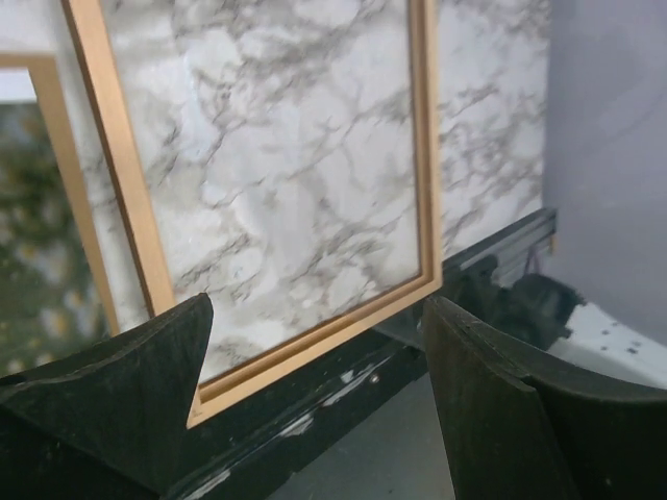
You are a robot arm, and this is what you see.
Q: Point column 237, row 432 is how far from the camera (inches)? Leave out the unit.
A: 14.8
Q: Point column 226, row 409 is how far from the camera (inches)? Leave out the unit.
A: 14.4
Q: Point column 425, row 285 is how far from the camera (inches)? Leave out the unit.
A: 19.6
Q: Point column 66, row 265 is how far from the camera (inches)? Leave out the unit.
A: 10.2
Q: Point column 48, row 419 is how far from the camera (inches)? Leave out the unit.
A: 2.5
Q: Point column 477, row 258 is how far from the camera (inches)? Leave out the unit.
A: 23.8
